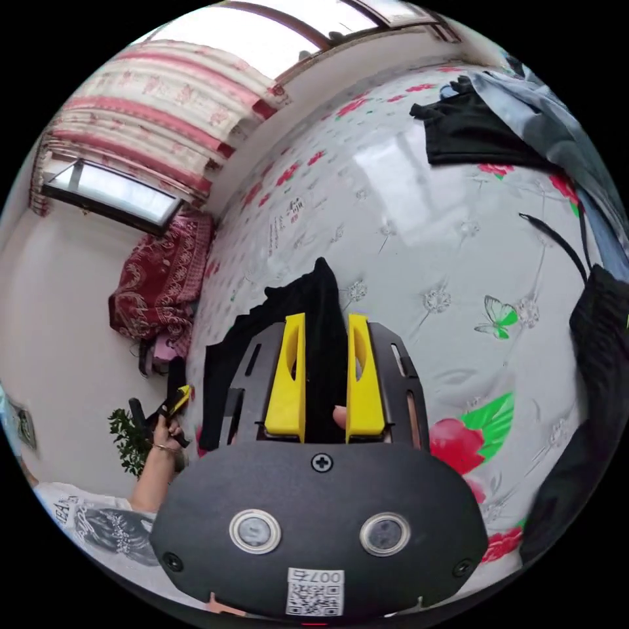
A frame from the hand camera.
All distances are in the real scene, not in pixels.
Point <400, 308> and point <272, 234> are 55.1 centimeters apart.
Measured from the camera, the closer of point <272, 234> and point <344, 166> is point <344, 166>.
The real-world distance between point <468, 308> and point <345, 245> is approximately 26.2 centimeters.
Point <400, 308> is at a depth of 25.7 centimeters.
